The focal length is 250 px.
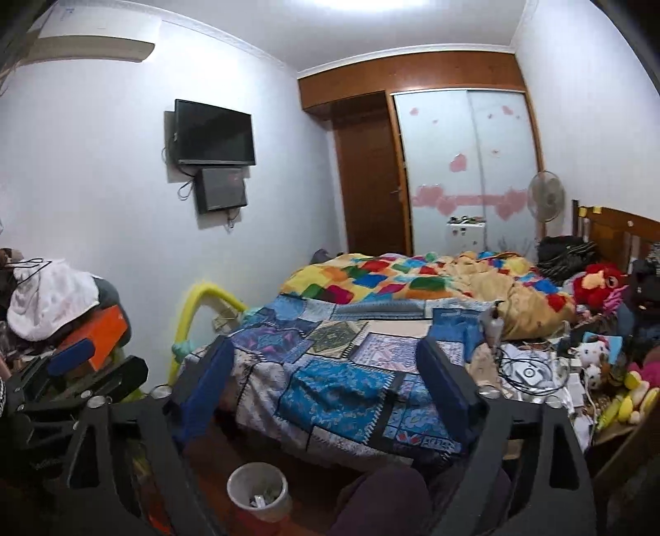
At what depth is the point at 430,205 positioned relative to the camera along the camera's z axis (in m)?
2.277

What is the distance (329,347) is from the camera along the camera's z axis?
30.07 inches

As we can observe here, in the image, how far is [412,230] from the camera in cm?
242.2

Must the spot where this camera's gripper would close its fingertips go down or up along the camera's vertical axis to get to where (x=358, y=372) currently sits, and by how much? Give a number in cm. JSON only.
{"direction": "down", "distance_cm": 22.1}

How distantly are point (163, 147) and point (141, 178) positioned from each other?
0.242 metres

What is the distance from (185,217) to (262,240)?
752mm

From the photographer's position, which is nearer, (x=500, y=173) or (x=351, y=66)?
(x=500, y=173)

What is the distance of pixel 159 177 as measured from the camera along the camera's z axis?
1.114m

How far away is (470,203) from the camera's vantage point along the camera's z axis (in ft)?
6.911

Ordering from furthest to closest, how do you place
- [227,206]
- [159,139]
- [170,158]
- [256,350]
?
[227,206] > [170,158] > [159,139] > [256,350]

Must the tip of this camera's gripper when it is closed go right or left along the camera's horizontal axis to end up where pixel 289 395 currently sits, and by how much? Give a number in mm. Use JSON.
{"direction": "left", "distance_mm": 85}

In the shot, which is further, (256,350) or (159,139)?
(159,139)

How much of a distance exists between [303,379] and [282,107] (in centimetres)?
246.3

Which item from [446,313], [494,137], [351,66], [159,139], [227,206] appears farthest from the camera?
[351,66]

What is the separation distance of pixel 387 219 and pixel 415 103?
4.892 ft

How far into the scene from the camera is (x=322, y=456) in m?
0.528

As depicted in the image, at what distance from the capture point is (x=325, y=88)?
225.9cm

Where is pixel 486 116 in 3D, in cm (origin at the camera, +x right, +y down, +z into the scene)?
(159.8, -152.5, 174.2)

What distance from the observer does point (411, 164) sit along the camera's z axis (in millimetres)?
2226

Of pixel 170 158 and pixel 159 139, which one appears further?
pixel 170 158

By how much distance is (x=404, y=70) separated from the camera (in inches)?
73.73

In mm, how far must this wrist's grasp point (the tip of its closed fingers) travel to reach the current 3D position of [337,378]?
540

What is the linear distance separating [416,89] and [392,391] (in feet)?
8.614

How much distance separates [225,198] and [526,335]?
5.663 ft

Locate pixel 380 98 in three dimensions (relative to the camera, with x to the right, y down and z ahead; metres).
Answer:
(0.643, -1.905, 2.250)

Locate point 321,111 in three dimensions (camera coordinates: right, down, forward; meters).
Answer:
(-0.006, -1.917, 2.581)

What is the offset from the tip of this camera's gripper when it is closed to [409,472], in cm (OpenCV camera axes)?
(15.2, 31.1, 19.4)
